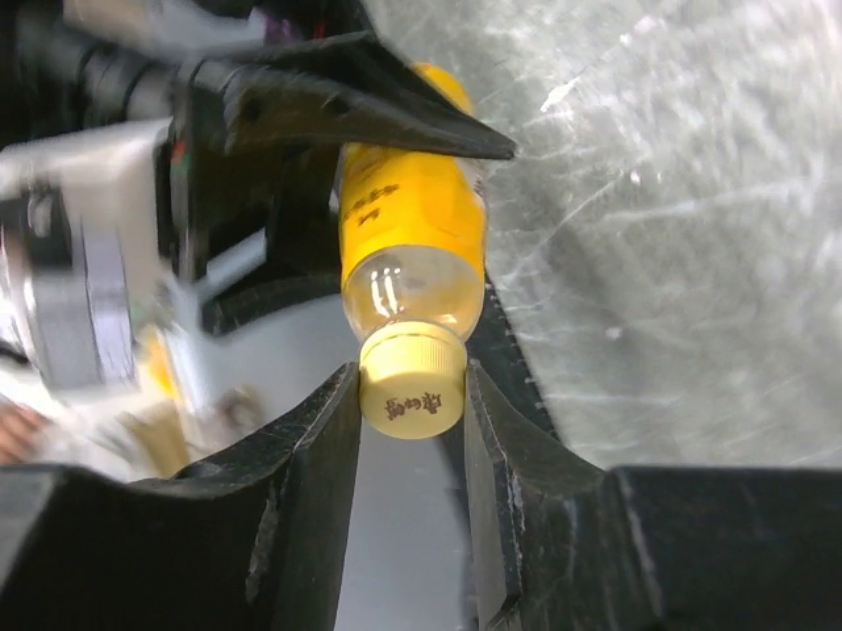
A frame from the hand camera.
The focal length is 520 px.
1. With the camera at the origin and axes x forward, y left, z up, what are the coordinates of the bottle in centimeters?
18.0, 0.7, 3.8
